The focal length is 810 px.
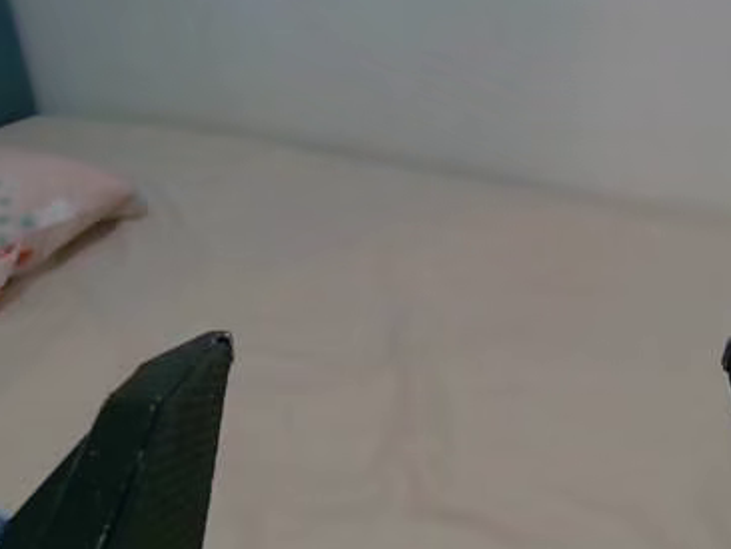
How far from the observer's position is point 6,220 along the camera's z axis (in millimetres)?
845

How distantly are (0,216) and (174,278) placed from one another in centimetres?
18.2

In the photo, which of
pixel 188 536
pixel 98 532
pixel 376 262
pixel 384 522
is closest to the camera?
pixel 98 532

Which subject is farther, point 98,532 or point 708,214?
point 708,214

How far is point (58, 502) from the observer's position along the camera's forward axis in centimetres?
7.6

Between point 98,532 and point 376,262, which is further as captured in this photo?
point 376,262

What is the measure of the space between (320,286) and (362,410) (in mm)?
196

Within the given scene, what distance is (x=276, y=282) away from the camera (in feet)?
2.838

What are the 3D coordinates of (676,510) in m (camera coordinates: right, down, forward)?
(0.223, 0.169, 0.576)

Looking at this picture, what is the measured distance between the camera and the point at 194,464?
0.315ft

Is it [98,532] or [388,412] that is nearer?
[98,532]

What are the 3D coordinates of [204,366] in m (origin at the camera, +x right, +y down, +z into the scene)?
(-0.020, 0.011, 0.102)

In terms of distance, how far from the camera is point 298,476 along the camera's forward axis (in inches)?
24.75

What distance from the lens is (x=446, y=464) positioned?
2.072ft

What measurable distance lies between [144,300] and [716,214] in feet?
2.167

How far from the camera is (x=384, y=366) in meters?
0.743

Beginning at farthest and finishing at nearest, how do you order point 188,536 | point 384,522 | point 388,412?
point 388,412, point 384,522, point 188,536

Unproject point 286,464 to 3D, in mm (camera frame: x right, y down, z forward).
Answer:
(-60, 147, 640)

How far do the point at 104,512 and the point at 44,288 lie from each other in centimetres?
86.4

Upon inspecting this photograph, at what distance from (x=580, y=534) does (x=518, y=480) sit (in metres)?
0.064

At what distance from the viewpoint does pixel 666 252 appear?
88.1 cm

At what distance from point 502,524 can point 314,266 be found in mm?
392

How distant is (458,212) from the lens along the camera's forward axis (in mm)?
980
